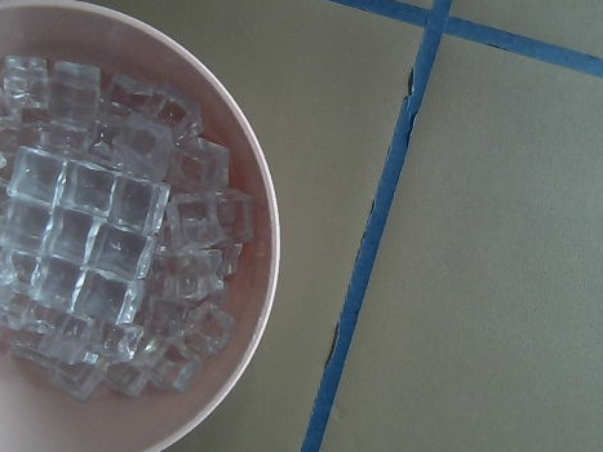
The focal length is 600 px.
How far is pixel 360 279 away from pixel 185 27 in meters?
0.17

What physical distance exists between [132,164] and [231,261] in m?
0.07

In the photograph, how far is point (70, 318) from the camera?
11.55 inches

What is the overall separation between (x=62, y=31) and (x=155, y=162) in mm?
70

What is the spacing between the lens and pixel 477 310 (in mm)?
337

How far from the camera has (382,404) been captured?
13.33 inches

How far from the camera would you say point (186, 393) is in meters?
0.28

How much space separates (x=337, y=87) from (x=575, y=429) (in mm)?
236

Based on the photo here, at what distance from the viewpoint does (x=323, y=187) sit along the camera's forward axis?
338 millimetres

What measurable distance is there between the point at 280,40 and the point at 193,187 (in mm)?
105

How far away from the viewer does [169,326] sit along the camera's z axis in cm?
29.5

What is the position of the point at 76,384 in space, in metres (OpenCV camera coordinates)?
(-0.115, 0.081, 0.305)

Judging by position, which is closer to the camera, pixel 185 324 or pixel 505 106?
pixel 185 324

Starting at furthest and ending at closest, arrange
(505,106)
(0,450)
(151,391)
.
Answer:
(505,106)
(151,391)
(0,450)

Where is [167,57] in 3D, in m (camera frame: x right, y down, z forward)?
(-0.058, -0.073, 0.259)

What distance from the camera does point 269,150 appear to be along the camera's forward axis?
339 millimetres

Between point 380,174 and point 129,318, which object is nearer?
point 129,318

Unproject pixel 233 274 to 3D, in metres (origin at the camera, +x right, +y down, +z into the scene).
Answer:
(-0.034, 0.024, 0.295)

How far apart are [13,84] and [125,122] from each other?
56 mm

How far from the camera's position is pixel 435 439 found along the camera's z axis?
1.109ft

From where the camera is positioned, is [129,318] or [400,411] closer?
[129,318]

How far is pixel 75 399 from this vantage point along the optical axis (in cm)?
30.4

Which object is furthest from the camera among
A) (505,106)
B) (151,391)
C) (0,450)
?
(505,106)
